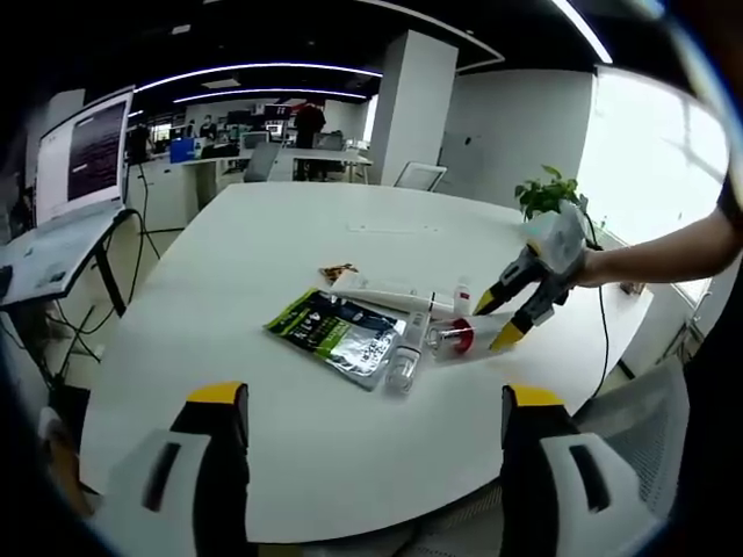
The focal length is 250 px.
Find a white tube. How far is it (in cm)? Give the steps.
Position in the image: (352, 284)
Edge pixels: (336, 281), (453, 310)
Span in pixels = √((453 - 336)² + (310 - 281)²) = 121 px
Actual span ≈ 19.0 cm
Distance from the camera = focal length · actual span / span in pixels = 250 · 19.0 / 121 = 39.3 cm
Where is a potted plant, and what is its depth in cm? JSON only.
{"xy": [538, 197], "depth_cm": 85.5}
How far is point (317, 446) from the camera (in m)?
0.18
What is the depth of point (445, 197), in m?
1.20
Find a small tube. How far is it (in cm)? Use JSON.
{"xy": [406, 359], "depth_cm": 26.0}
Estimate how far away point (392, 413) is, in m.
0.23
